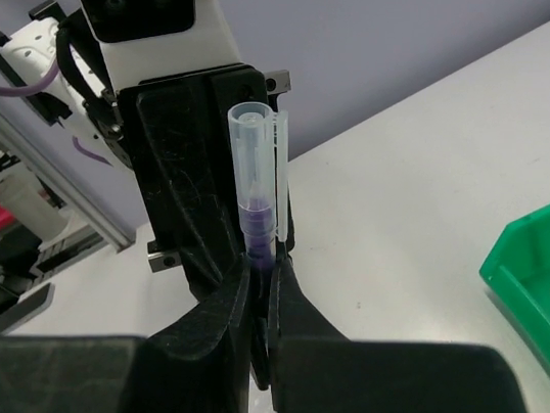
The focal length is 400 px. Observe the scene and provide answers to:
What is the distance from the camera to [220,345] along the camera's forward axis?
6.9cm

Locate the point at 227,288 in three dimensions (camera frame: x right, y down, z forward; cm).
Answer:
(-1.3, 2.2, 10.8)

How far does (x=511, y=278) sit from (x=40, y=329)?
32.02 inches

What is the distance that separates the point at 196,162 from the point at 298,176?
0.597m

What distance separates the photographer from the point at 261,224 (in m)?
0.114

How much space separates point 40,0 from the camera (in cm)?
61.8

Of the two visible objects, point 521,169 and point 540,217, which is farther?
point 521,169

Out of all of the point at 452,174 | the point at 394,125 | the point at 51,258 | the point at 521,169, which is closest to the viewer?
the point at 521,169

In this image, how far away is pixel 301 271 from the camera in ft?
1.879

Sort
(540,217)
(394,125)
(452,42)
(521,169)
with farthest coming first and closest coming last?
(452,42) → (394,125) → (521,169) → (540,217)

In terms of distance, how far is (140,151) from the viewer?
175 mm

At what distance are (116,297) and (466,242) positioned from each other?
598mm

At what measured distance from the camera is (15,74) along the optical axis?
0.414 metres

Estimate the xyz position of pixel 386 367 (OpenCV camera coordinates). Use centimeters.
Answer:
(0.9, 1.3, 3.2)

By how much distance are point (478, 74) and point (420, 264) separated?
435 millimetres

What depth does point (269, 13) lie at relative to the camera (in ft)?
2.282

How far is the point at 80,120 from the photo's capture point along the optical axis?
0.466m

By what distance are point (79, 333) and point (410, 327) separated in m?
0.576

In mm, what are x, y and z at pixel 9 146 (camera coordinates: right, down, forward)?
(-467, -105, 706)

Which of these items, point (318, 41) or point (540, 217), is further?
point (318, 41)

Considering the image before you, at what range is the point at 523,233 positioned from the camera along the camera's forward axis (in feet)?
1.232

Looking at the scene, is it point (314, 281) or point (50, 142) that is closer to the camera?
point (314, 281)

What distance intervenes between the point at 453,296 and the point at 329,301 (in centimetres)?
14.9
